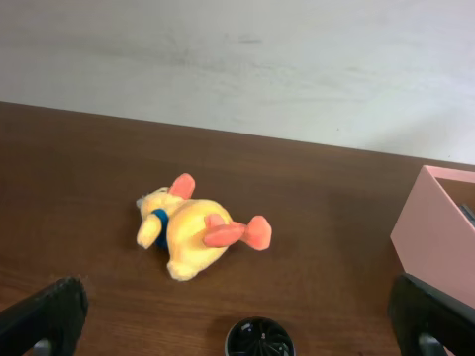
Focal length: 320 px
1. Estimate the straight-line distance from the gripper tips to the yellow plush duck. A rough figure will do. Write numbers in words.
two hundred nine millimetres
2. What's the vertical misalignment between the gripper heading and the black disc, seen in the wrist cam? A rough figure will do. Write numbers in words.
down: one hundred forty-two millimetres
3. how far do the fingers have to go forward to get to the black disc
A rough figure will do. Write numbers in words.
ninety-four millimetres
